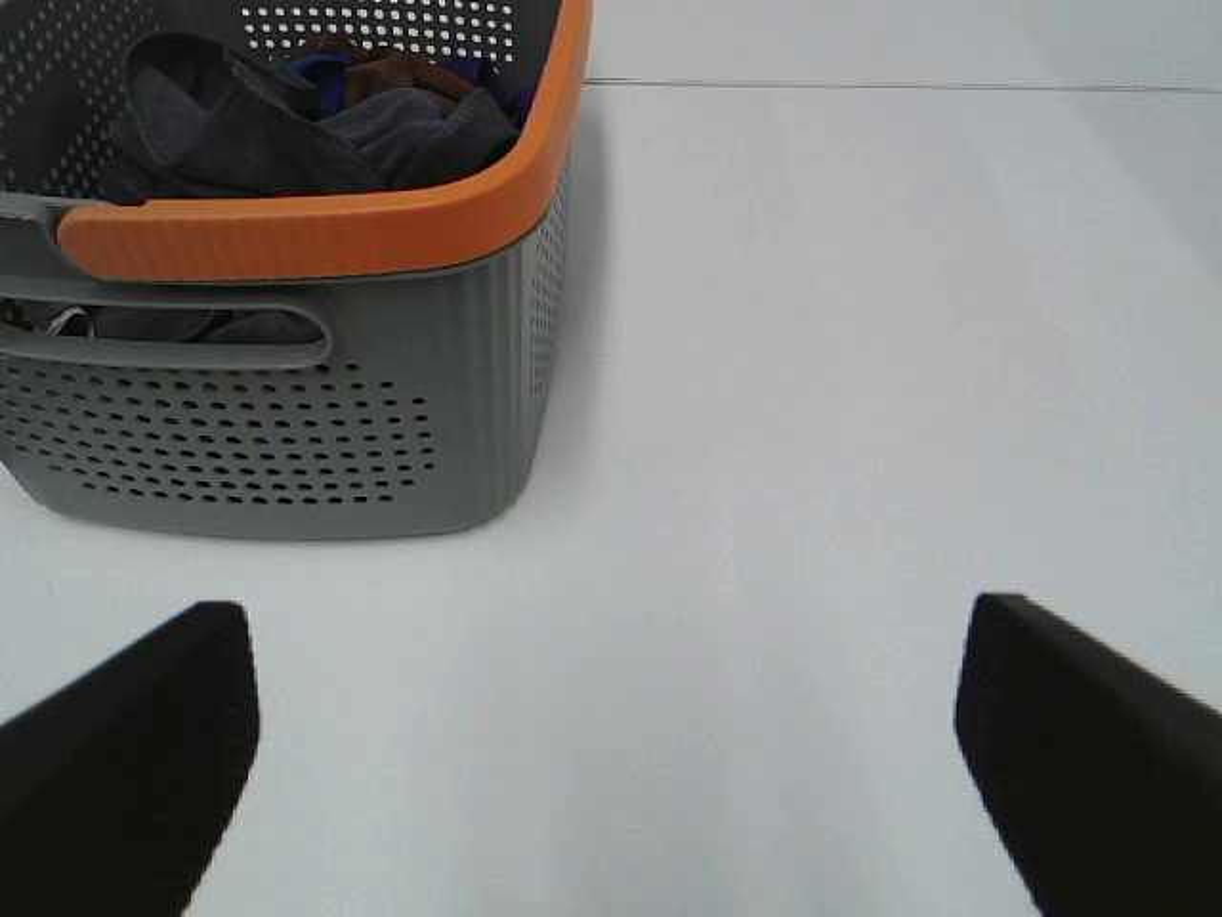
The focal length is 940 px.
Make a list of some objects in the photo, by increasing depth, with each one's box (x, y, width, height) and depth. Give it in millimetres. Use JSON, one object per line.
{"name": "gray plastic laundry basket", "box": [0, 0, 571, 539], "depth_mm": 355}
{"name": "dark gray cloth", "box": [101, 32, 418, 171], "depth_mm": 447}
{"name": "blue cloth", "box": [288, 53, 63, 65], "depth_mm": 531}
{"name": "brown cloth", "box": [292, 34, 185, 79], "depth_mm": 544}
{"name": "blue cloth", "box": [437, 57, 100, 73], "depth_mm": 605}

